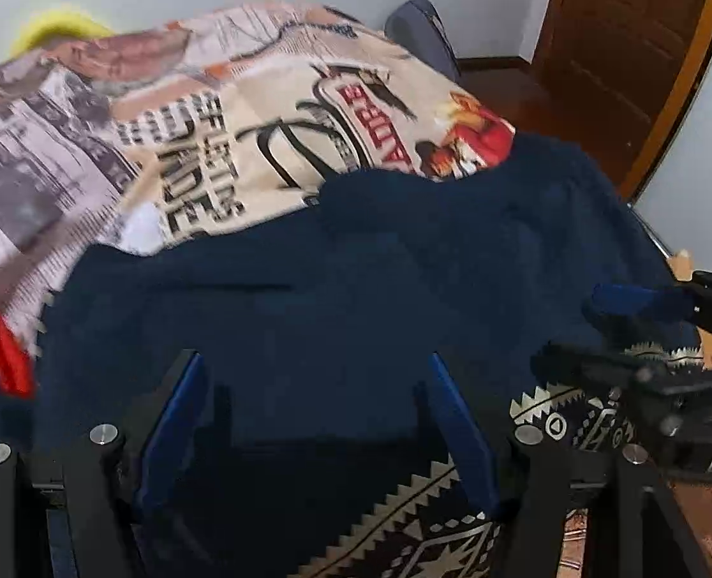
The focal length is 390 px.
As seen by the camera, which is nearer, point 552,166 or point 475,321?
point 475,321

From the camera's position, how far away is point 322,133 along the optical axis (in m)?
0.328

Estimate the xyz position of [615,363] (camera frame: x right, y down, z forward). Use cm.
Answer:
(9.7, 2.9, 12.0)

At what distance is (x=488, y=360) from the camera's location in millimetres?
168

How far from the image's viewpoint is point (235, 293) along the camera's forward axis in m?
0.167

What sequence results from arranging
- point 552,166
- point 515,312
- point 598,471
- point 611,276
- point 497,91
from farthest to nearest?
point 497,91, point 552,166, point 611,276, point 515,312, point 598,471

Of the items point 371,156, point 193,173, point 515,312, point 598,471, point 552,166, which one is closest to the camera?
point 598,471

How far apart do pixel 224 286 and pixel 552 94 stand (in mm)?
2093

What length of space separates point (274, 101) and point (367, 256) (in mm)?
237

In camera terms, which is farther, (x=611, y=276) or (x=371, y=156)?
(x=371, y=156)

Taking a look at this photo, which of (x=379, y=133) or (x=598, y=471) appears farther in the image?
(x=379, y=133)

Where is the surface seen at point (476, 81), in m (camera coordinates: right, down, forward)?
(0.580, -0.941, 1.574)

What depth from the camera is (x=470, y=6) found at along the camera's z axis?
4.379ft

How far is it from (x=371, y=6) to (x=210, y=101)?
1.190 metres

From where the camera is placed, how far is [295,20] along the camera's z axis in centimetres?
42.2

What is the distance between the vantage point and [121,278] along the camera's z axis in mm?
167

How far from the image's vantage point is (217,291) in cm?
16.6

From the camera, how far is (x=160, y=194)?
303 millimetres

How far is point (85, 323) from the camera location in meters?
0.149

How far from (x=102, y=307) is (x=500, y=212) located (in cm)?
22.7

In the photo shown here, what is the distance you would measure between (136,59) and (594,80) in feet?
6.198

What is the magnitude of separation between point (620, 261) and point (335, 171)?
239mm

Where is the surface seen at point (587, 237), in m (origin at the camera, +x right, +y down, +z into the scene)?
(0.159, -0.032, 0.233)
